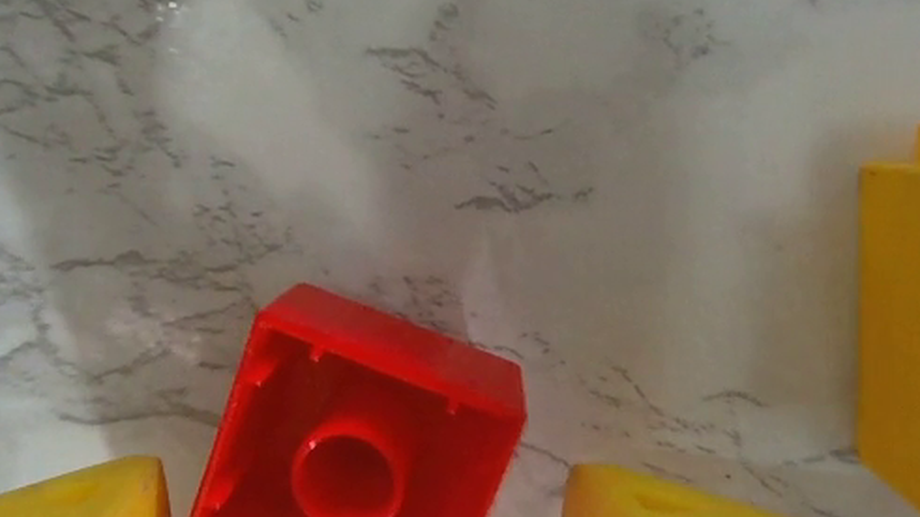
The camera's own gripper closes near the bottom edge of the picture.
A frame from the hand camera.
In the wrist-mounted camera's picture, how far above or below the tool's aim does the red brick @ (364,493) appear in inches? Count down as positive.
-0.3
Looking at the image, does the yellow brick @ (911,324) sit to the right of the end effector? Return a boolean.
True
Vertical offset of the yellow brick @ (911,324) w.r.t. gripper axis, tool frame. Measure in inches. Positive means down.
-1.1
